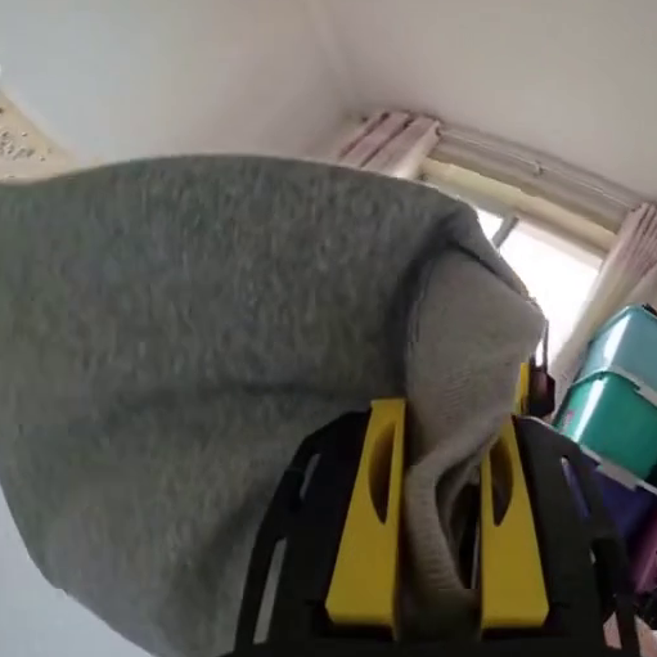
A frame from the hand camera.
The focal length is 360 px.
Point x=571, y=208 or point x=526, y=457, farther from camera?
point x=571, y=208
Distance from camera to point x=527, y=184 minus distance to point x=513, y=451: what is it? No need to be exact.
201 centimeters
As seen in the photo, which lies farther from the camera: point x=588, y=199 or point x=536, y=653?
point x=588, y=199
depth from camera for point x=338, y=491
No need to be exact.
8 centimeters
